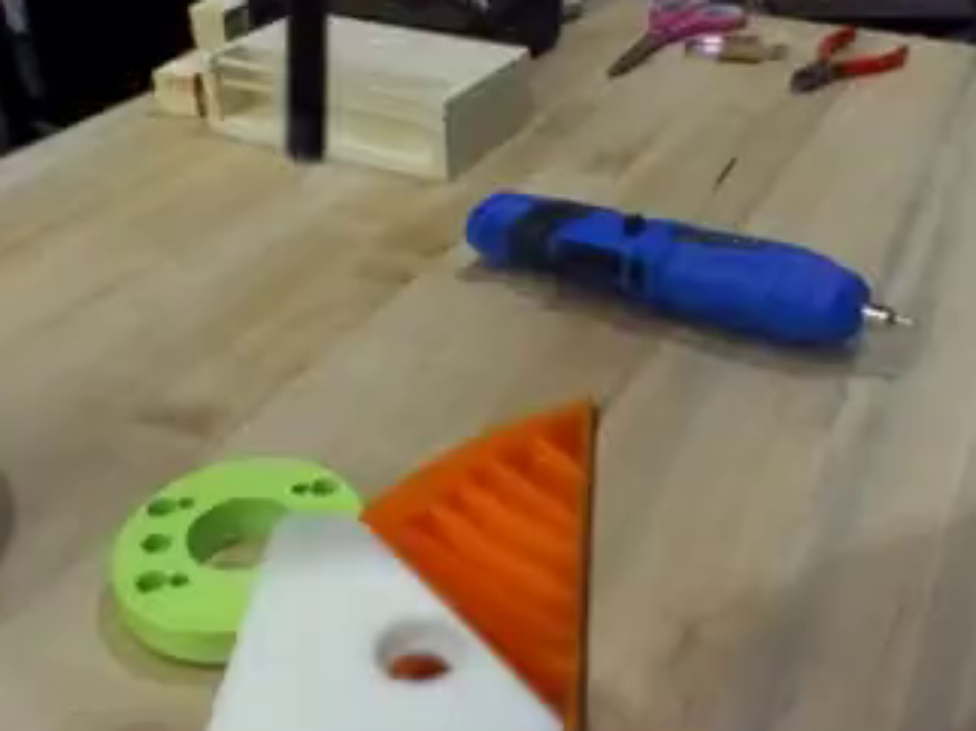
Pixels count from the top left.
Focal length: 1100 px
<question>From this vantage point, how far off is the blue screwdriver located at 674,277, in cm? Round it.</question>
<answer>approx. 52cm</answer>
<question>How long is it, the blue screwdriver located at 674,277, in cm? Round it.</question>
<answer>approx. 23cm</answer>
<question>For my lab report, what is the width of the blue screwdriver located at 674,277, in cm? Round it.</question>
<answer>approx. 5cm</answer>
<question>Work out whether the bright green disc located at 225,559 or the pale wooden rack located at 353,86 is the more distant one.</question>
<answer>the pale wooden rack</answer>
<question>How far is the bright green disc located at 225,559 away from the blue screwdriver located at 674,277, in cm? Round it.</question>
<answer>approx. 24cm</answer>
